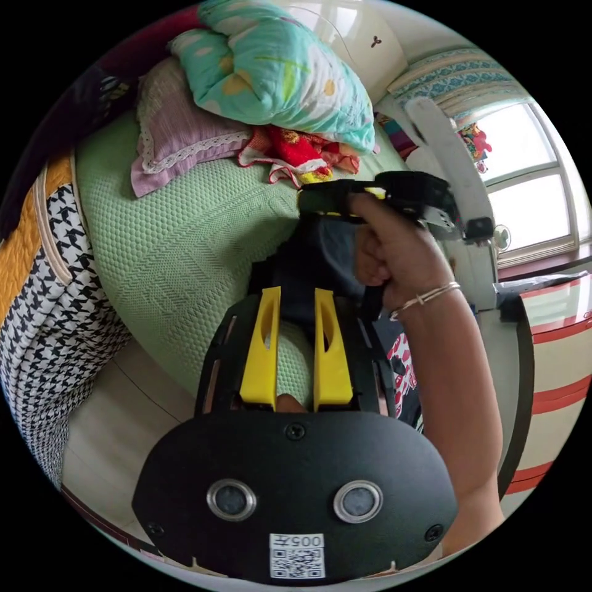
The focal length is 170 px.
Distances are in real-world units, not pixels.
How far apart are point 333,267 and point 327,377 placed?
19.7cm

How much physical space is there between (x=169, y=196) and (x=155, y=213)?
0.028m

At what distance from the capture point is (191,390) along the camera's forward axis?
0.607 ft

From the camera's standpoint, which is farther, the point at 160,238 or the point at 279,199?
the point at 279,199

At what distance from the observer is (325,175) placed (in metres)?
0.295

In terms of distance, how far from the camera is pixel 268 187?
0.787 feet

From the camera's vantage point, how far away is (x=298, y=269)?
222 millimetres

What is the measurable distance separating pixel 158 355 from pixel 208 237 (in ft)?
0.516

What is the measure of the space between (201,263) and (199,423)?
0.576 ft

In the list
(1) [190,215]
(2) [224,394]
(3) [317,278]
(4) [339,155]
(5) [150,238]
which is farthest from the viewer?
(4) [339,155]

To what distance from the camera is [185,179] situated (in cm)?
16.2

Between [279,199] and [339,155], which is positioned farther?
[339,155]

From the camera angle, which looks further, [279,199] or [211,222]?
[279,199]

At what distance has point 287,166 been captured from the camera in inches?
9.44

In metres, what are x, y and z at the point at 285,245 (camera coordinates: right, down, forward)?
(-0.018, -0.073, 0.221)

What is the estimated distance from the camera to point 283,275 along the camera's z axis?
215 millimetres

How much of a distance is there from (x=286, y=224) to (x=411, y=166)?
4.689ft

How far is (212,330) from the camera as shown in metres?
0.184

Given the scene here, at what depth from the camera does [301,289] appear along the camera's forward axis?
0.750 feet

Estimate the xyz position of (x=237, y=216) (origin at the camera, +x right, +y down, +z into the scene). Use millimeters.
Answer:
(-83, -114, 210)

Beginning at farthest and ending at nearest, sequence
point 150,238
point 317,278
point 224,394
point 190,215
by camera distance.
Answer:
1. point 317,278
2. point 190,215
3. point 150,238
4. point 224,394

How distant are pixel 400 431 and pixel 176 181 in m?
0.296

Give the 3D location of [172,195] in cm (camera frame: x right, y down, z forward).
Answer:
(-15.3, -12.7, 15.3)
